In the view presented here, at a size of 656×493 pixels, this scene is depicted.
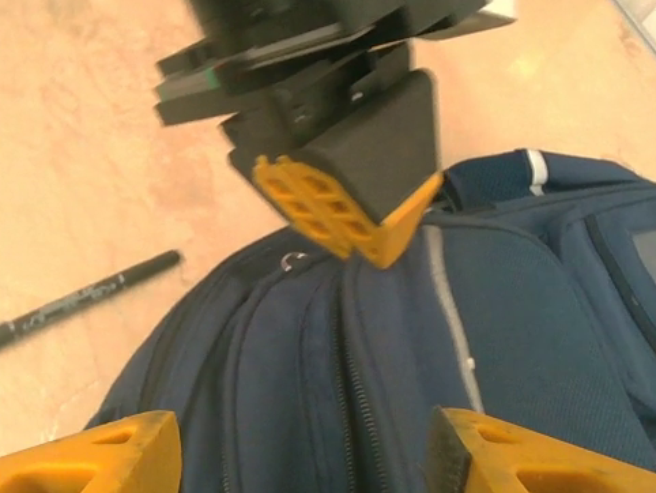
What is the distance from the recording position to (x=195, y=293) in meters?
0.243

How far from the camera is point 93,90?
347 millimetres

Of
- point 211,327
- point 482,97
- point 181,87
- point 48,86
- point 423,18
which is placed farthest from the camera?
point 482,97

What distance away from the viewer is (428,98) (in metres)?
0.183

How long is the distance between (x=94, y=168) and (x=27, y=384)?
5.23 inches

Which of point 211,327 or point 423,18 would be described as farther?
point 211,327

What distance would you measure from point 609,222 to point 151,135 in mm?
289

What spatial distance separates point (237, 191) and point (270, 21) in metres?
0.209

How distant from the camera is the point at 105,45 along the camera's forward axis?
367 mm

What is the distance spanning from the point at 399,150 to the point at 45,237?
21.8cm

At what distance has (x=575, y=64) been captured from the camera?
51.9cm

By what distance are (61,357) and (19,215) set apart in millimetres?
88

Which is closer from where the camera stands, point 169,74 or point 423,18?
point 423,18

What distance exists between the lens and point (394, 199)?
0.176 m

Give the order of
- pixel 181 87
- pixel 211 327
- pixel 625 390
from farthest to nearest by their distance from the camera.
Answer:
pixel 625 390 > pixel 211 327 > pixel 181 87

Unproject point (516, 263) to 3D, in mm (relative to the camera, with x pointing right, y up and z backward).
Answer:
(92, -8, -266)

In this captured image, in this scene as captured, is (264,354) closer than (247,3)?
No

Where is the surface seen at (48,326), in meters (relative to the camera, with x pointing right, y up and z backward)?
(-0.146, -0.041, -0.272)

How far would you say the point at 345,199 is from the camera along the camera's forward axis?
171 millimetres

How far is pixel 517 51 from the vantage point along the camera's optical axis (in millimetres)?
504

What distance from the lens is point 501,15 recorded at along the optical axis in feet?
0.684

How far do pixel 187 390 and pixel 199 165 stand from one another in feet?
0.593

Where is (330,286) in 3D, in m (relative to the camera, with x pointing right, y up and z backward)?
(0.001, -0.017, -0.228)
